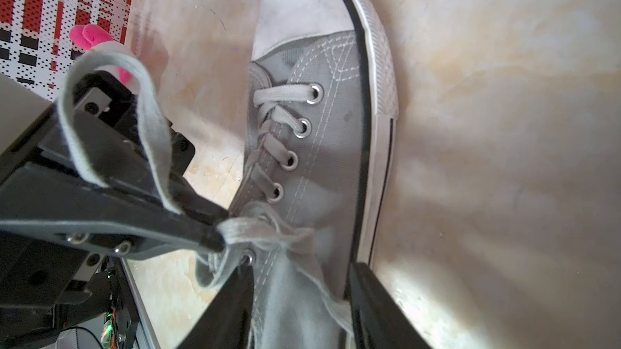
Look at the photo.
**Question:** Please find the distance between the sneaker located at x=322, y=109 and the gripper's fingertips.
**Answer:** about 72 mm

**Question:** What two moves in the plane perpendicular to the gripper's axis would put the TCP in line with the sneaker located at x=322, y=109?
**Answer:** right by 11 mm, up by 54 mm

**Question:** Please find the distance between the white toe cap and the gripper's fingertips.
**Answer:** about 119 mm

